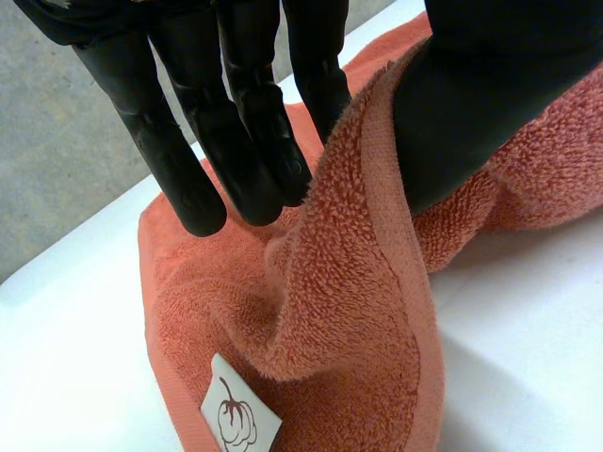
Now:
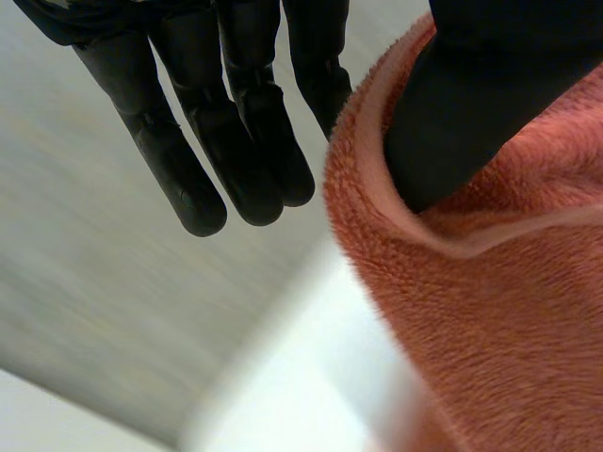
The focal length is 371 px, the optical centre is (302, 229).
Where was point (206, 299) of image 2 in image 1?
[61, 157]
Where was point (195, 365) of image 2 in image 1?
[33, 222]
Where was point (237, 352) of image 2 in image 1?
[84, 221]
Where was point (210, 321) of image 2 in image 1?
[61, 181]
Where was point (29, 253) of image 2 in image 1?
out of view
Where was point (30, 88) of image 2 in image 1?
out of view
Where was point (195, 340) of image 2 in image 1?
[39, 195]
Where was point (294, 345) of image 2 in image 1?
[136, 215]
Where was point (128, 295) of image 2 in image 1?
out of view
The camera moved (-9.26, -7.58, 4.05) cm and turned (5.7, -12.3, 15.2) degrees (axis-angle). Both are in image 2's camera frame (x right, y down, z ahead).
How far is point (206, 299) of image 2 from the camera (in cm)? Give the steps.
Match in image 1: (61, 157)
Lens distortion: small
Without the rotation = (61, 157) rotated by (-5.7, 12.3, -15.2) degrees = (158, 248)
Shift in y = 248 - 299 = -51 px
Pixels from centre = 248 - 229 = 19 px
Depth = (focal length * move down - pixels from centre * move ahead) / shift = (371 * (-7.58) - 19 * 4.05) / (-51) = (-2812.18 - 76.95) / (-51) = -2889.13 / (-51) = 56.6 cm
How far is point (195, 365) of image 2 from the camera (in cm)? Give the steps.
Match in image 1: (33, 222)
Lens distortion: small
Without the rotation = (33, 222) rotated by (-5.7, 12.3, -15.2) degrees = (148, 311)
Shift in y = 311 - 365 = -54 px
Pixels from centre = 311 - 229 = 82 px
Depth = (focal length * move down - pixels from centre * move ahead) / shift = (371 * (-7.58) - 82 * 4.05) / (-54) = (-2812.18 - 332.1) / (-54) = -3144.28 / (-54) = 58.2 cm
